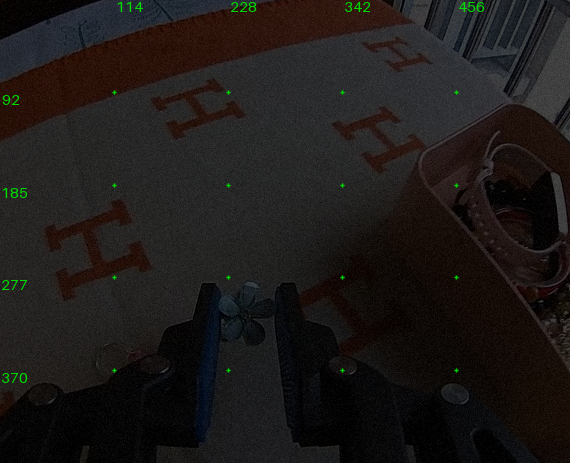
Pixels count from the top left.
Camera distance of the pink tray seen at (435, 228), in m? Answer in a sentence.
I'd say 0.142 m.
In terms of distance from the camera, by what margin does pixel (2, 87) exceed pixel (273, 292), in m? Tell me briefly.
0.052 m more distance.
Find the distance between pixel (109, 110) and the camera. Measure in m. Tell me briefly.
About 0.204 m from the camera.
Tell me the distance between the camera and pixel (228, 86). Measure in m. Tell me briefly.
Estimated at 0.224 m.
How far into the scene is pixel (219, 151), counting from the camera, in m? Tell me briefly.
0.195 m from the camera.
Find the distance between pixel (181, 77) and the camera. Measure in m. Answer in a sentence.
It's about 0.226 m away.
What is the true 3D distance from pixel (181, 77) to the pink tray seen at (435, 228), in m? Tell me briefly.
approx 0.186 m
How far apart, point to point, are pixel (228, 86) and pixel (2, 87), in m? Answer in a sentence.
That's roughly 0.186 m.
